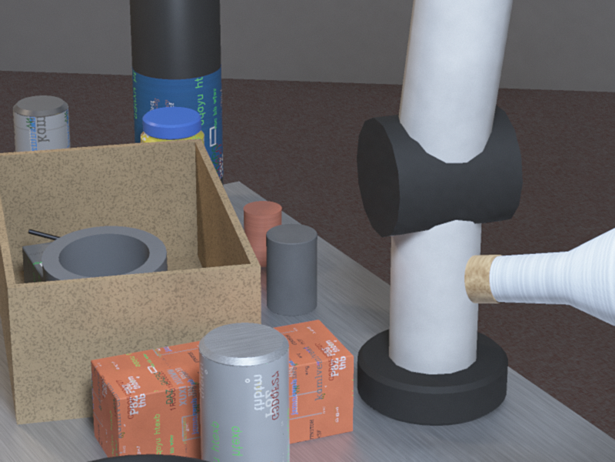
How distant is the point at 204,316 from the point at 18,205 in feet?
1.051

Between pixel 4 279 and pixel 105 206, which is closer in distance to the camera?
pixel 4 279

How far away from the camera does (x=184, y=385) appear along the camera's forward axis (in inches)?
56.37

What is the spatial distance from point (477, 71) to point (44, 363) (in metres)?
0.415

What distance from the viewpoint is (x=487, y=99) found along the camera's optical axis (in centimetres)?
142.2

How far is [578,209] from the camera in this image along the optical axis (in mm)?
3913

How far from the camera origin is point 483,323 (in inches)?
134.40

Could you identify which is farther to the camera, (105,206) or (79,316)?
(105,206)

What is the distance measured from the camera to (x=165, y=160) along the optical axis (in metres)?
1.771

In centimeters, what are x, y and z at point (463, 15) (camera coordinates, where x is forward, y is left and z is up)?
(136.7, -11.3, 15.5)

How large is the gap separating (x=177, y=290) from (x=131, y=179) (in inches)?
11.57

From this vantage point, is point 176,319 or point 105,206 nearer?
point 176,319

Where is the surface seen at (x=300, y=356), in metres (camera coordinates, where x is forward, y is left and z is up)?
(1.476, 0.006, -0.098)

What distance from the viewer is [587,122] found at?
439.6 cm

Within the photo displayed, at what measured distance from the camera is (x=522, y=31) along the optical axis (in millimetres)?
4565

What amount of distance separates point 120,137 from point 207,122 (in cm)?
247.1

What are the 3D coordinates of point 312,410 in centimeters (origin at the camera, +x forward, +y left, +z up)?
(148.2, -0.4, -14.0)

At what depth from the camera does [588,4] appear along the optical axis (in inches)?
177.99

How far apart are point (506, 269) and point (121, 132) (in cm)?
323.9

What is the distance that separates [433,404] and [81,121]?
9.825 ft

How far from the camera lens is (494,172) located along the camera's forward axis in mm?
1455
